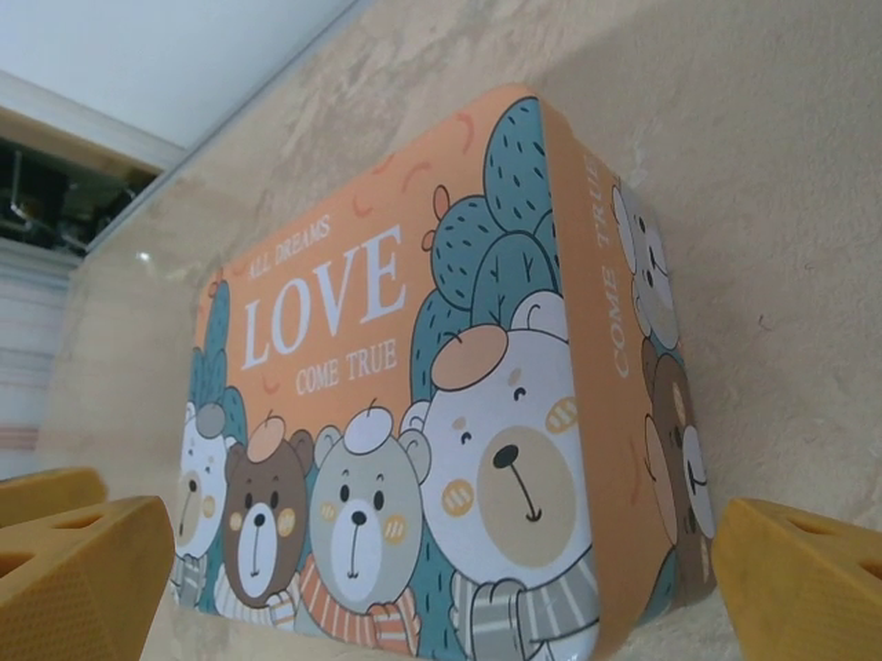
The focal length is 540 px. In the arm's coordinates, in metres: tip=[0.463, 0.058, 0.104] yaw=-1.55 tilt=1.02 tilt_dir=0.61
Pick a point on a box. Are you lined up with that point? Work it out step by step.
Box: pixel (443, 453)
Where the gripper would land, going straight down: (501, 521)
Offset right in the picture ≈ -0.016 m
Offset up in the picture ≈ 0.014 m
Picture right, in the arm's axes = (cos(yaw), sin(yaw)) = (cos(-1.55), sin(-1.55)) = (0.021, -1.000)
Picture up, in the arm's axes = (-sin(yaw), cos(yaw)) = (1.000, 0.021)
Move = offset right × picture right + offset up × picture up = -0.016 × (0.021, -1.000) + 0.014 × (1.000, 0.021) = (0.014, 0.016) m
Target = tip + move = (0.463, 0.058) + (0.014, 0.016) = (0.477, 0.074) m
Length of the move = √(0.014² + 0.016²) = 0.021 m
Lined up (within 0.02 m)? 0.021 ≥ 0.02, so no
